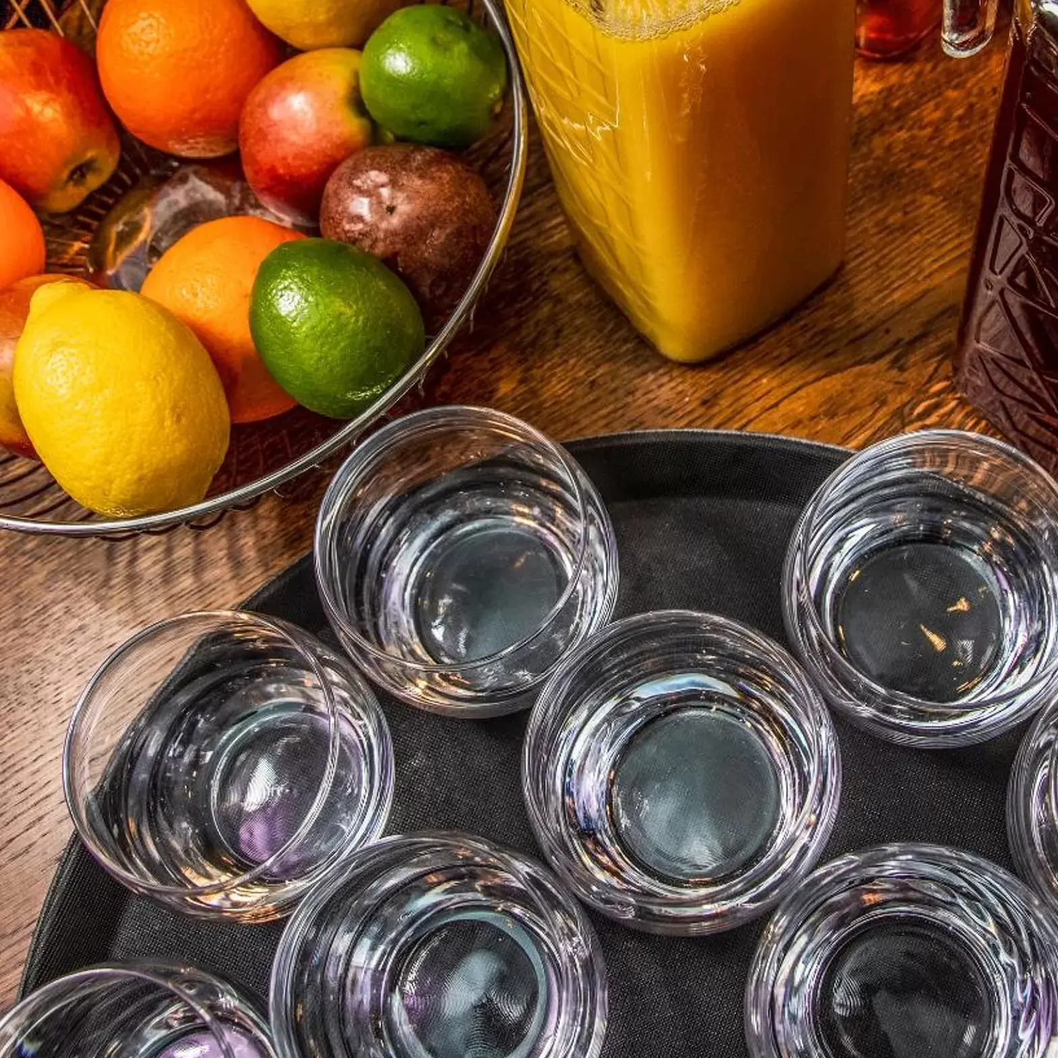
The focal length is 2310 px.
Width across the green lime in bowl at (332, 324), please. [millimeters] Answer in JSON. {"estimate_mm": 53}
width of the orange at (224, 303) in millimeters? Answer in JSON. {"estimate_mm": 62}
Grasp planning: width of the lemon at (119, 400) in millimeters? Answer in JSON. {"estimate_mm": 56}
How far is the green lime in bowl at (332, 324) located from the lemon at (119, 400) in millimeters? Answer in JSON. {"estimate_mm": 65}
